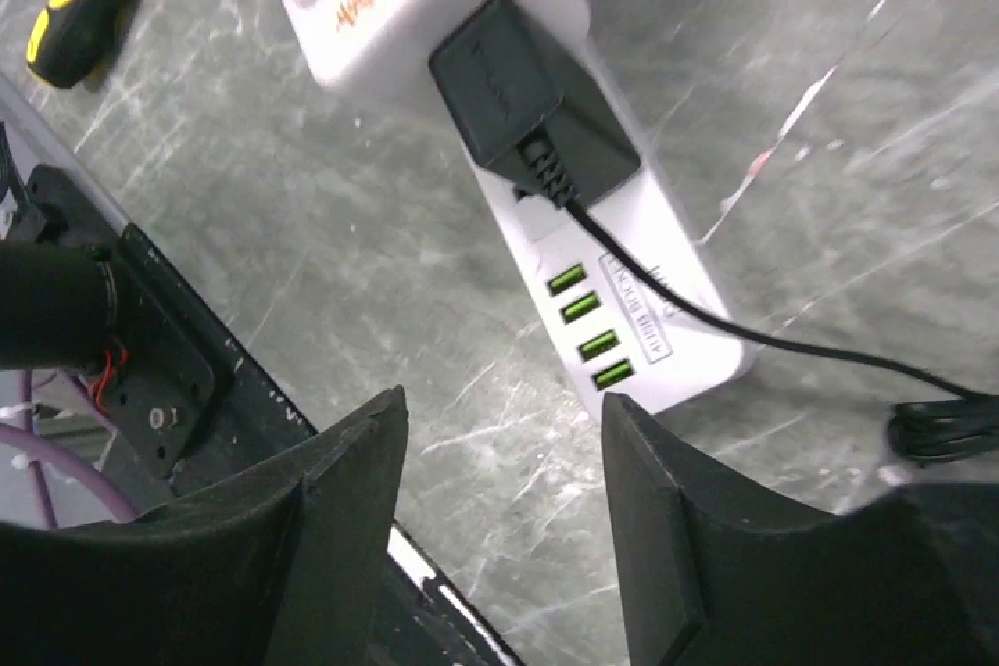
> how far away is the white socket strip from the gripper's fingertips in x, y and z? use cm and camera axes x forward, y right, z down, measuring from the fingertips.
(2.0, 3.5, -1.4)
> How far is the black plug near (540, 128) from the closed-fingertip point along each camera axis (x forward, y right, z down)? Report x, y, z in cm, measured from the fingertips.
(-2.0, 0.8, -6.2)
